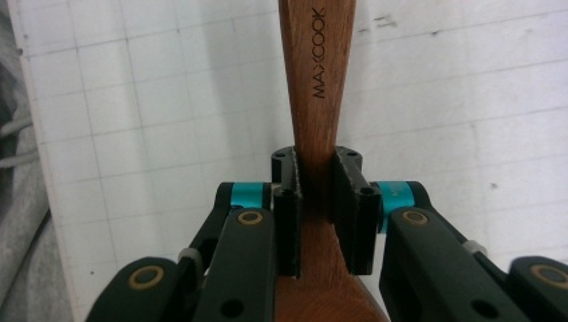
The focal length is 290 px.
camera depth of the spot at x=405, y=306: 6.2 cm
the spot at x=89, y=67 camera depth: 13.0 cm
sensor-to-spot at x=105, y=32 distance: 12.8 cm
camera depth of the spot at x=417, y=91: 12.3 cm
